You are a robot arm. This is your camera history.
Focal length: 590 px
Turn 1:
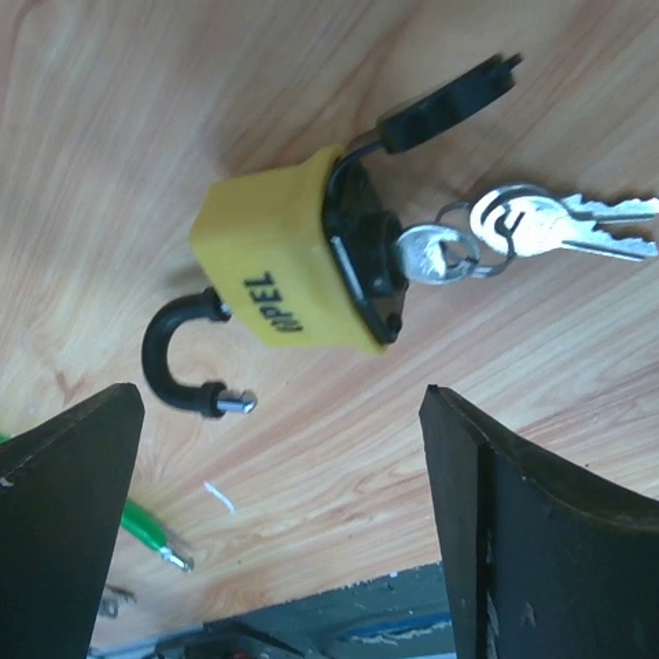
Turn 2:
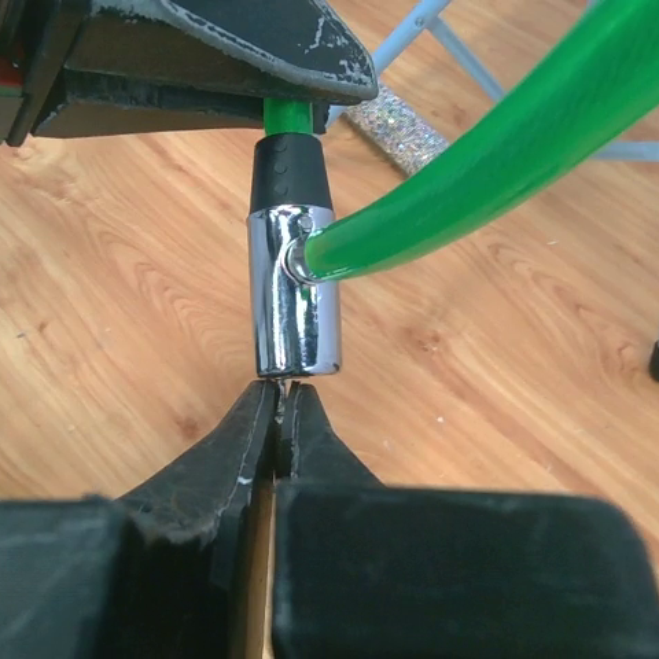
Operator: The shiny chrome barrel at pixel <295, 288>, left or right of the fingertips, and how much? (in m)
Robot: 0.006 m to the right
